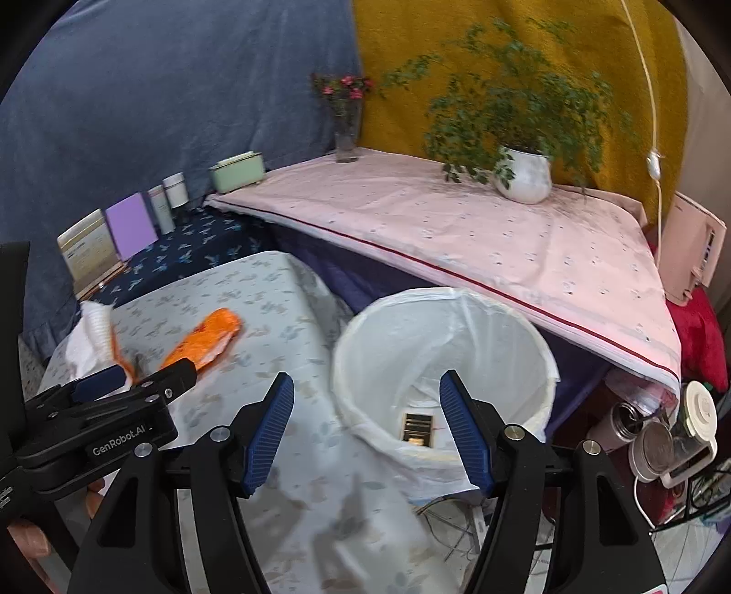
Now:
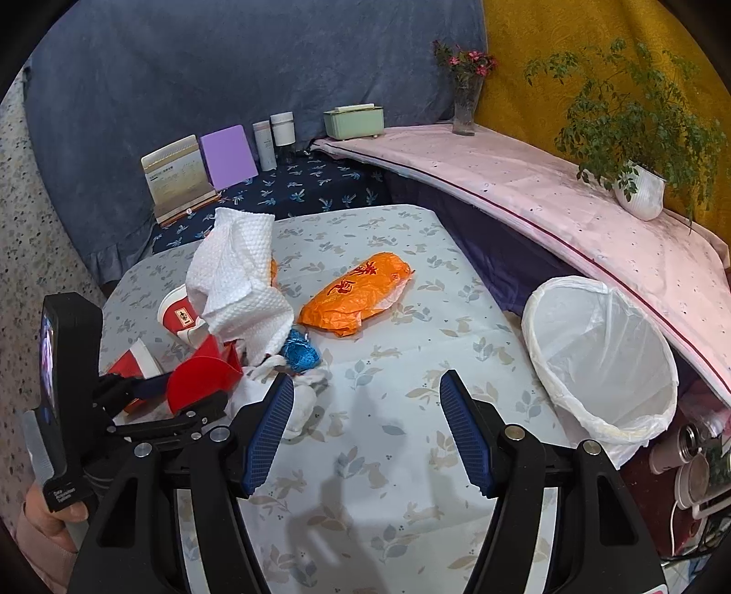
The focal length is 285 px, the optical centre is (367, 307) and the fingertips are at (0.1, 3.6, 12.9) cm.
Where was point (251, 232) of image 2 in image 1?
[96, 320]
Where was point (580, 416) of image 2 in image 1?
[377, 441]
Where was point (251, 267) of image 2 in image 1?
[100, 345]
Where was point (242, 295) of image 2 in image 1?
[91, 367]
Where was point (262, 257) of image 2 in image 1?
[104, 337]
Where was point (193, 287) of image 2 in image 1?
[70, 362]
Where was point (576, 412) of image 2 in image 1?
[372, 440]
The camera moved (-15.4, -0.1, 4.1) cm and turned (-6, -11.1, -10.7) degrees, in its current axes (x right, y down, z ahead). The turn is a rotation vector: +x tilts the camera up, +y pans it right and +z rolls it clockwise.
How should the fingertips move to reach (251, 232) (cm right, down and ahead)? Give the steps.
Match in image 1: (96, 320)
Lens distortion: too large to triangulate
Depth: about 20.4 cm
Right of the camera: about -9.0 cm
Down from the camera: about -5.9 cm
Offset = (right, down, depth) - fingertips = (-9.0, -5.9, 20.4) - (0.1, 3.6, 12.9) = (-9.1, -9.5, 7.5) cm
If I closed now, would that point be between the fingertips? no
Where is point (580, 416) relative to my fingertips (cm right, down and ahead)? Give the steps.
Match in image 1: (377, 441)
Lens distortion: too large to triangulate
Depth: about 18.3 cm
Right of the camera: about 18.7 cm
Down from the camera: about 9.5 cm
Offset = (right, down, depth) - fingertips = (18.7, 9.5, 18.3) - (0.1, 3.6, 12.9) = (18.6, 5.9, 5.4) cm
If I closed now, would that point be between the fingertips? no
